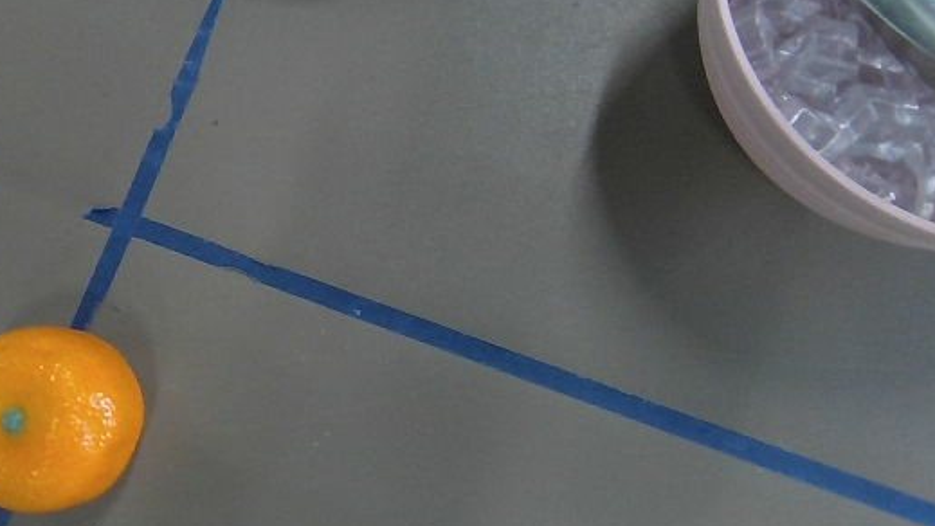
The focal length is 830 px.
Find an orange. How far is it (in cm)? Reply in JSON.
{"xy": [42, 408], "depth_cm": 30.9}
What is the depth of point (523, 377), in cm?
35.7
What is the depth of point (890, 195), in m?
0.31
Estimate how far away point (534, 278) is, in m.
0.36
